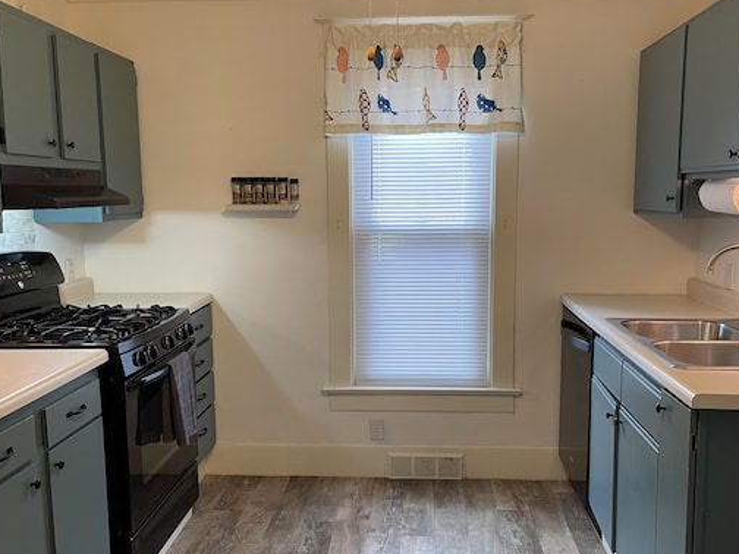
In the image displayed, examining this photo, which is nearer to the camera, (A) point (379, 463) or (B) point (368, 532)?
(B) point (368, 532)

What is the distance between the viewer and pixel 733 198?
2412 millimetres

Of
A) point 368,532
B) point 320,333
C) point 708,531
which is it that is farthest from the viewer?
point 320,333

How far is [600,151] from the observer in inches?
136

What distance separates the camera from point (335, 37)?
345 centimetres

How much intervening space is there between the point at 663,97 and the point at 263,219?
204 centimetres

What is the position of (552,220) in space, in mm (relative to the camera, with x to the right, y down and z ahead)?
(952, -294, 3524)

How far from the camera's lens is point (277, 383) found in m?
3.74

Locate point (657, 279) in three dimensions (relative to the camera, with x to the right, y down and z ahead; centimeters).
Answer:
(151, 1, 352)

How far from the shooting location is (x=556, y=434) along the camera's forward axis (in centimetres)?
366

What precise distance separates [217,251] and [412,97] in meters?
1.31

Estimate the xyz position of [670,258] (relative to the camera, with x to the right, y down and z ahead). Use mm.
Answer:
(1567, -95, 3499)

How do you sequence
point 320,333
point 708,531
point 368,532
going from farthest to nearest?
point 320,333, point 368,532, point 708,531

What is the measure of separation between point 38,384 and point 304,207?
1.84m

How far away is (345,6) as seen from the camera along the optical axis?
3475mm

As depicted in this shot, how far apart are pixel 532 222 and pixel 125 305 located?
210 centimetres

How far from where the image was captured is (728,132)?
7.79 feet

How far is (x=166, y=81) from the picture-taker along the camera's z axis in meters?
3.59

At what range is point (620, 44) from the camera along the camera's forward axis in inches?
133

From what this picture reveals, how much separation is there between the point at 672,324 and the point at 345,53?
79.7 inches

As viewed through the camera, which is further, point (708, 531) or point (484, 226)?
point (484, 226)

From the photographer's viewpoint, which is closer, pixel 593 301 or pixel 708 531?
pixel 708 531

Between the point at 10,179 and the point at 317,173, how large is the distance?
1.49 metres
